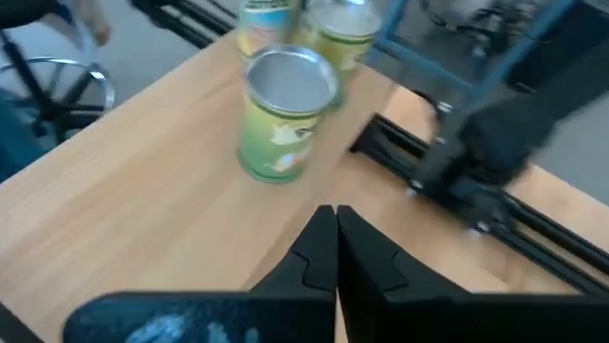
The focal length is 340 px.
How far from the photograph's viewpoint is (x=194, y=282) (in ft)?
0.808

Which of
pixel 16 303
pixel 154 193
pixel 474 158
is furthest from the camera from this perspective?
pixel 474 158

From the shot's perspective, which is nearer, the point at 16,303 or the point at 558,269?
the point at 16,303

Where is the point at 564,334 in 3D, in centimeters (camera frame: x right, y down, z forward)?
(2.7, 1.7, 3.5)

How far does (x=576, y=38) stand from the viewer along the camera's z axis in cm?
184.6

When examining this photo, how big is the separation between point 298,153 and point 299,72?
63mm

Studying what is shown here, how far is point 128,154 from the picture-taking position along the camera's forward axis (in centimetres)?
28.9

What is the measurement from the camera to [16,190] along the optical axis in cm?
25.3

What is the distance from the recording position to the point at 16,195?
25.2cm

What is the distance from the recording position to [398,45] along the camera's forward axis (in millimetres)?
1731

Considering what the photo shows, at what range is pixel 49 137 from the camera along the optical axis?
1160mm

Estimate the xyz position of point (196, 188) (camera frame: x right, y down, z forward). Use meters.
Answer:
(-0.091, 0.014, 0.285)

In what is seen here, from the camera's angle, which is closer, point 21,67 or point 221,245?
point 221,245

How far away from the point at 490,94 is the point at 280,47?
220.1 cm

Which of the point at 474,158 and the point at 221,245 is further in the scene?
the point at 474,158

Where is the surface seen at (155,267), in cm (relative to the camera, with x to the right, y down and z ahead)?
(-10.9, 7.0, 24.6)

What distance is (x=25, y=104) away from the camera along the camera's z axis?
1.179m

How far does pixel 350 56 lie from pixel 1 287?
0.312m

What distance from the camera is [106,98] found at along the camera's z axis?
1.330 meters

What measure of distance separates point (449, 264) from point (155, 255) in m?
0.381

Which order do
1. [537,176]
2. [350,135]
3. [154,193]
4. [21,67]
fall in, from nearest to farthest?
[154,193], [350,135], [537,176], [21,67]

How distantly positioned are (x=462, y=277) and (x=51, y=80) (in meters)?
1.531

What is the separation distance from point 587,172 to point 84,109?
2.492 metres
